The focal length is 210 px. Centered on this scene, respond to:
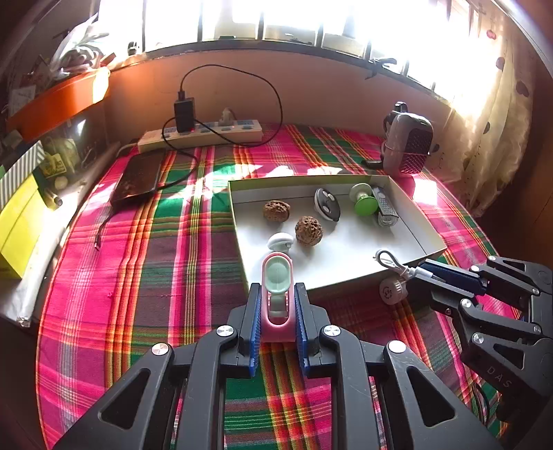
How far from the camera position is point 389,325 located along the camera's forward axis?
17.1 cm

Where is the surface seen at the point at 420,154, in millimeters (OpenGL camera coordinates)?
(280, 157, -323)

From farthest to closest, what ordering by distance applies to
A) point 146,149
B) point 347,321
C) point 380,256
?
point 146,149, point 347,321, point 380,256

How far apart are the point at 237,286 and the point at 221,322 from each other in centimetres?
3.8

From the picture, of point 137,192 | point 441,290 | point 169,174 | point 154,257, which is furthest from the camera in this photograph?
point 169,174

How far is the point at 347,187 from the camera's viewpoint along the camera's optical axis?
0.284 m

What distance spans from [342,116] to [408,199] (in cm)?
36.1

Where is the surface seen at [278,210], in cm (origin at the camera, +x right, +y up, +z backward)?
(0.2, 2.6, -22.5)

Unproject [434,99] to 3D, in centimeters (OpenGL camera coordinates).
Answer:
(51.7, 44.6, -44.4)

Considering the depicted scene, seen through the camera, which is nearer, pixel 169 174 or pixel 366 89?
pixel 169 174

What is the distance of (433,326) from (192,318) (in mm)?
244

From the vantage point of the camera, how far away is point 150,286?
0.176 m

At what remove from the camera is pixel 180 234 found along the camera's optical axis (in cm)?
22.2

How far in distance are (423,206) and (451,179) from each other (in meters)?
0.486

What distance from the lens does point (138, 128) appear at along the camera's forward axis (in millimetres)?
404

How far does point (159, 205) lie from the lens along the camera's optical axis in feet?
0.816

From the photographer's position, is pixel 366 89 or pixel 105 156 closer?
pixel 105 156

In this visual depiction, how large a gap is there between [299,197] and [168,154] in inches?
10.46

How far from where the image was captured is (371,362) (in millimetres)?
63

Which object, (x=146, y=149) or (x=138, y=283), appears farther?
(x=146, y=149)

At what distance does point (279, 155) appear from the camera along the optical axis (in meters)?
0.357

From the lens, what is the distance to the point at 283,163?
341 mm

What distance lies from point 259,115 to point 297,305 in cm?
49.5
